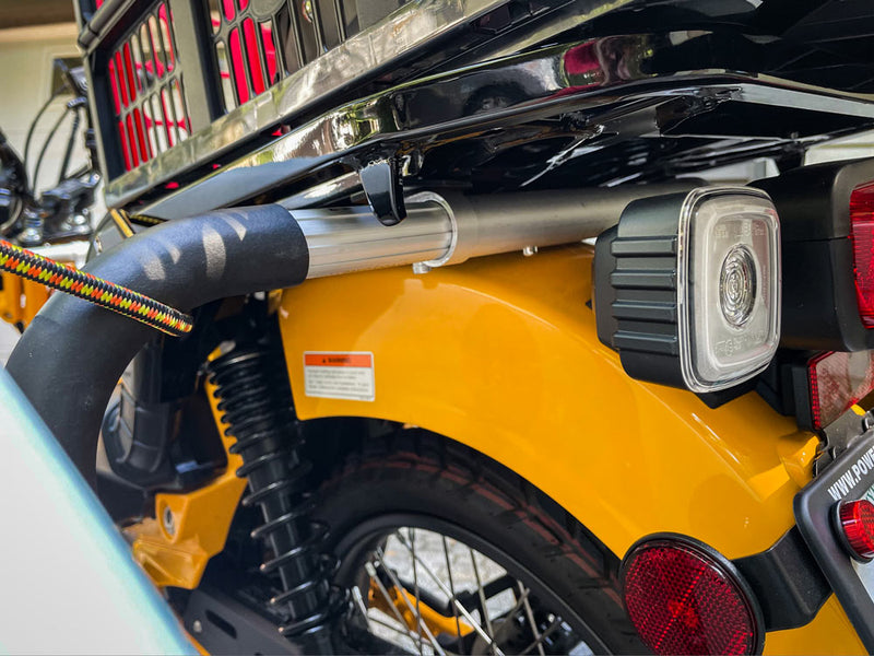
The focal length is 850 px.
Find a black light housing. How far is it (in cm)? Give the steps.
Pixel: (691, 288)
Opposite edges: (669, 384), (715, 187)
Apparent size = sqrt((715 - 669)**2 + (384 - 187)**2) = 202 px
Actual size ~ 8.9 cm
Depth = focal length * actual size / apparent size = 850 * 8.9 / 202 = 37.5 cm
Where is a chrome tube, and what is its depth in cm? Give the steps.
Pixel: (461, 226)
Opposite edges: (307, 246), (697, 184)
Apparent size = sqrt((697 - 307)**2 + (246 - 184)**2) = 395 px
Actual size ~ 21.0 cm
Depth = focal length * actual size / apparent size = 850 * 21.0 / 395 = 45.2 cm
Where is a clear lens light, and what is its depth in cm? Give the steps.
Pixel: (728, 287)
Opposite edges: (723, 387), (732, 190)
Apparent size = sqrt((732 - 723)**2 + (387 - 190)**2) = 197 px
Actual size ~ 8.8 cm
Depth = focal length * actual size / apparent size = 850 * 8.8 / 197 = 38.0 cm
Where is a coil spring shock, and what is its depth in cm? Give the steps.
Pixel: (278, 487)
Opposite edges: (243, 349), (323, 653)
Apparent size = sqrt((323 - 243)**2 + (653 - 349)**2) = 314 px
Actual size ~ 20.9 cm
Depth = focal length * actual size / apparent size = 850 * 20.9 / 314 = 56.6 cm
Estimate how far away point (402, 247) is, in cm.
43.4
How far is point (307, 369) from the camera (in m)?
0.553
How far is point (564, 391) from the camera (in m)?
0.454
